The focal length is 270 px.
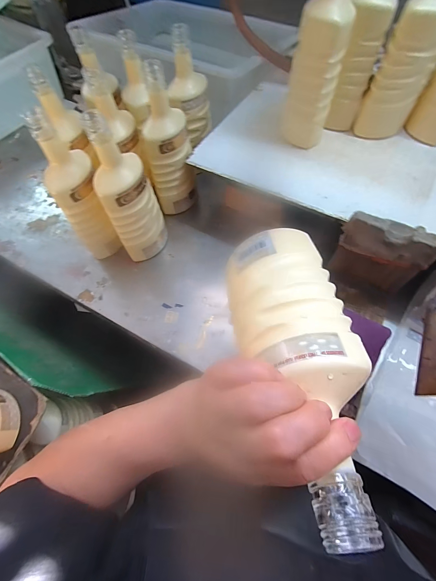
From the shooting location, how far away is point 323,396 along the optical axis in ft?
0.56

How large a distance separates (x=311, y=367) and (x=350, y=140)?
491mm

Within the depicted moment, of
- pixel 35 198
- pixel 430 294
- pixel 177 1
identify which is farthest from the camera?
pixel 177 1

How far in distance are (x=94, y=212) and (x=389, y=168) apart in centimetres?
50.9

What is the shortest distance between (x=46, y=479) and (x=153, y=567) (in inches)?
5.42

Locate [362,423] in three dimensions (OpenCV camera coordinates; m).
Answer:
(0.215, 0.197, 0.394)

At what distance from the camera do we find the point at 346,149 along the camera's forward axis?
47.5 centimetres

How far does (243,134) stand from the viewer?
1.719ft

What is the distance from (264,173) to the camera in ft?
1.54

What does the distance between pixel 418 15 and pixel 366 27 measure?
0.06 meters

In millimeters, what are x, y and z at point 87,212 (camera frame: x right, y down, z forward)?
(-220, -132, 450)

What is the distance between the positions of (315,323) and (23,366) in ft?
1.63

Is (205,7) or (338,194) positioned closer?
(338,194)

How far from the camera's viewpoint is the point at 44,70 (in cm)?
72.8

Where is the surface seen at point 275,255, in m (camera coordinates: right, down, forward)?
(0.055, -0.033, 0.257)

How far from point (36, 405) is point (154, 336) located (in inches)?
7.98

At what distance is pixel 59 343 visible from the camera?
2.083ft

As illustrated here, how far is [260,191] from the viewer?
448 millimetres

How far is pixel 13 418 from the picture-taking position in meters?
0.39

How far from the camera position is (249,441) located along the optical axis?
14.9cm

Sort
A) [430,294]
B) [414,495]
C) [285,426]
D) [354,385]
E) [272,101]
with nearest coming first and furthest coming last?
[285,426] → [354,385] → [414,495] → [430,294] → [272,101]

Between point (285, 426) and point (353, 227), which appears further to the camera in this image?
point (353, 227)

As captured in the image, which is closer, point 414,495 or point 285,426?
point 285,426
